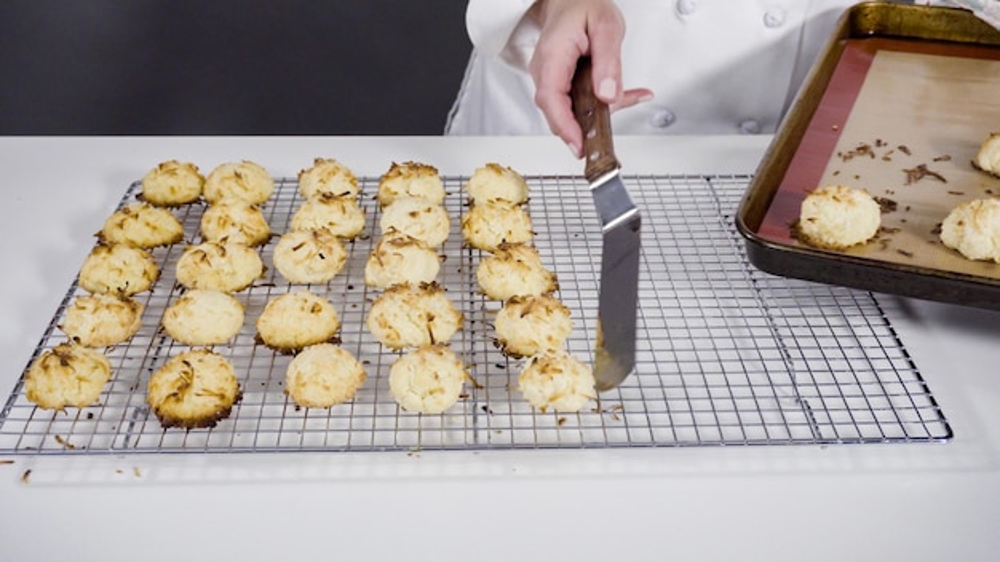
Report the depth value at the offset spatula at pixel (612,233).
[A] 0.944m
[B] 0.479m
Answer:
[A] 0.944m
From the camera's point of view, is the coconut macaroon cookie at pixel (194,390) more than 0.4m away?
[A] Yes
[B] No
Answer:
[A] Yes
At what distance from the camera does the wooden spatula handle at pixel (593,123) appear?
[A] 1.041m
[B] 1.849m
[C] 3.285m
Answer:
[A] 1.041m
How far from the camera would you say pixel (595,398) is?
[A] 4.026m
[B] 2.017m
[C] 1.010m
[D] 8.038m
Answer:
[C] 1.010m
How far does pixel (158,150) lie from the point of view of this shot?
[A] 7.909m
[B] 2.427m
[C] 1.344m
[D] 4.381m
Answer:
[C] 1.344m
What depth does the camera see pixel (968,479) at?
[A] 0.589m
[B] 0.969m
[C] 0.358m
Answer:
[B] 0.969m
Looking at this photo, what's the depth of pixel (221,383)?
[A] 0.997m
[B] 2.029m
[C] 4.128m
[D] 0.490m
Answer:
[A] 0.997m
